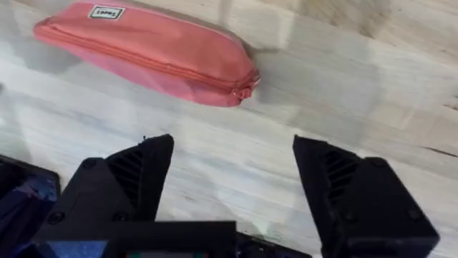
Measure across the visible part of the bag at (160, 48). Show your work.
True span ≈ 23.9 cm
Edge pixels: (53, 15), (259, 80)
Span in the image = √((259 − 53)² + (80 − 15)²) = 216 px
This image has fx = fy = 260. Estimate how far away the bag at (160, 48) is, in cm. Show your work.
Distance = focal length × true span ÷ span in the image = 260 × 23.9 ÷ 216 = 28.8 cm
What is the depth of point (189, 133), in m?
0.398
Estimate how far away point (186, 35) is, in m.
0.279
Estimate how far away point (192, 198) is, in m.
0.465
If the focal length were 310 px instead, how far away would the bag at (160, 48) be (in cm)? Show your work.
Distance = focal length × true span ÷ span in the image = 310 × 23.9 ÷ 216 = 34.3 cm
